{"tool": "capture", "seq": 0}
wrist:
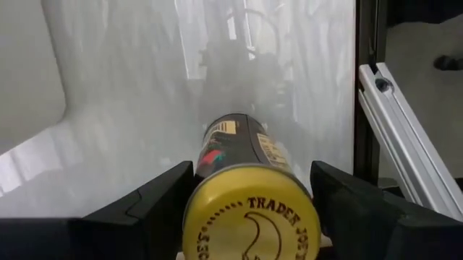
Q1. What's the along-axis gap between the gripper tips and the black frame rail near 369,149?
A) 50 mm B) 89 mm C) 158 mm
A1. B

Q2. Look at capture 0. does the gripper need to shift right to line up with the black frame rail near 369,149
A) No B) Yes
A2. B

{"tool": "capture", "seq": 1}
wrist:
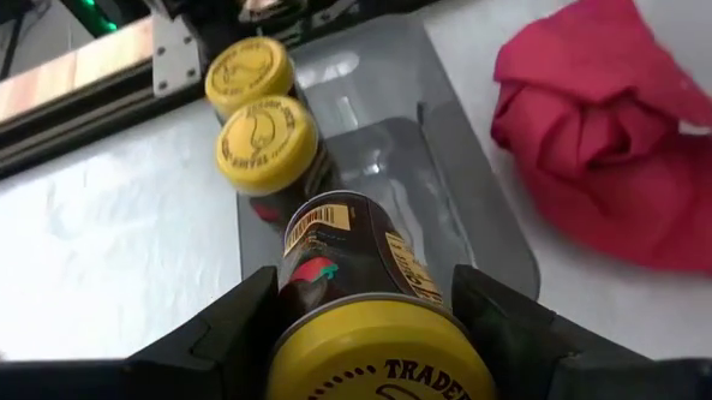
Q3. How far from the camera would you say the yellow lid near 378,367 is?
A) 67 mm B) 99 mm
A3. A

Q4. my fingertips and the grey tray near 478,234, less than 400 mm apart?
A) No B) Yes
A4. B

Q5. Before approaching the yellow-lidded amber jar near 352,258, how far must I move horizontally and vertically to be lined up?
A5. 5 mm to the left and 15 mm up.

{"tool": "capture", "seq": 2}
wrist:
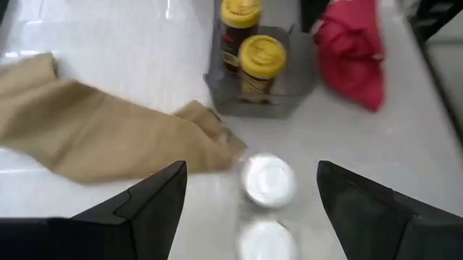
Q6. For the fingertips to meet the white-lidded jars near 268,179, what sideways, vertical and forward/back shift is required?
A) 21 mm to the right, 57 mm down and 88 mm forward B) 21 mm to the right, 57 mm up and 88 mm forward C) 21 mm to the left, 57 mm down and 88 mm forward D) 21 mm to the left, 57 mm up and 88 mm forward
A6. A

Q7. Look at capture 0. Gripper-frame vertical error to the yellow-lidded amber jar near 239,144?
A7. 12 mm up.

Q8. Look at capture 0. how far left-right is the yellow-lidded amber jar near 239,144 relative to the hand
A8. 7 mm to the left.

